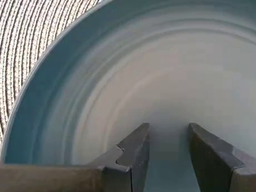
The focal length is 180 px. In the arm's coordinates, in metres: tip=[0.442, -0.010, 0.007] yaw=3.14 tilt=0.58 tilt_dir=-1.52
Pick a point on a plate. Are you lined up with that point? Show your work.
Plate: pixel (196, 72)
Going straight down, the gripper lands at: (169, 134)
Gap right in the picture ~ 0.019 m
Gap up in the picture ~ 0.040 m
Picture right, in the arm's axes = (cos(yaw), sin(yaw)) = (cos(3.14), sin(3.14)) = (-1.000, 0.002)
Picture up, in the arm's axes = (-sin(yaw), cos(yaw)) = (-0.002, -1.000)
Move = gap right * picture right + gap up * picture up = 0.019 * (-1.000, 0.002) + 0.040 * (-0.002, -1.000) = (-0.019, -0.040) m
New position = tip + move = (0.442, -0.010) + (-0.019, -0.040) = (0.423, -0.050) m
Length of the move = sqrt((-0.019)**2 + (-0.040)**2) = 0.044 m
Lined up (within 0.02 m)? 0.044 >= 0.02, so no
